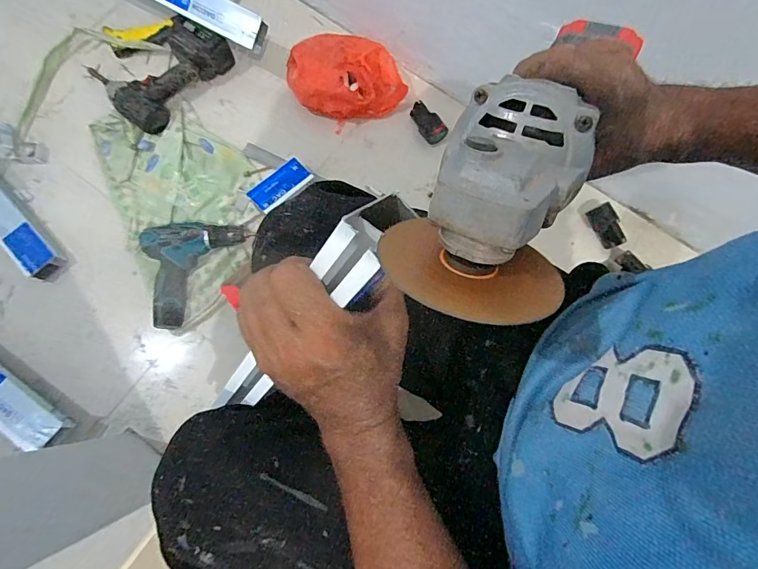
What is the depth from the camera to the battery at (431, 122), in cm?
85.9
